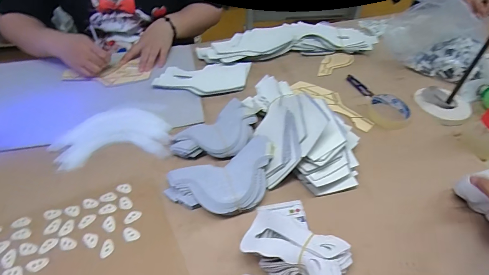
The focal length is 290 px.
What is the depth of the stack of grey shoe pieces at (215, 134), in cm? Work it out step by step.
Opposite edges: (172, 154), (245, 108)
Real size ≈ 16.1 cm
Size in pixels = √((245 - 172)² + (154 - 108)²) = 86 px
Distance = focal length · real size / size in pixels = 290 · 16.1 / 86 = 54.3 cm
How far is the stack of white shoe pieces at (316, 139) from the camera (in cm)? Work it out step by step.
Opposite edges: (271, 76), (271, 188)
Real size ≈ 20.6 cm
Size in pixels = 188 - 76 = 112 px
Distance = focal length · real size / size in pixels = 290 · 20.6 / 112 = 53.3 cm
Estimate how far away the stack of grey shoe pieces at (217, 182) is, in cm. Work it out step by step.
Opposite edges: (164, 192), (270, 148)
Real size ≈ 18.5 cm
Size in pixels = √((270 - 164)² + (192 - 148)²) = 115 px
Distance = focal length · real size / size in pixels = 290 · 18.5 / 115 = 46.7 cm
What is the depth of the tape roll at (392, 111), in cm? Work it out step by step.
Opposite edges: (368, 111), (410, 111)
Real size ≈ 9.0 cm
Size in pixels = 410 - 368 = 42 px
Distance = focal length · real size / size in pixels = 290 · 9.0 / 42 = 62.1 cm
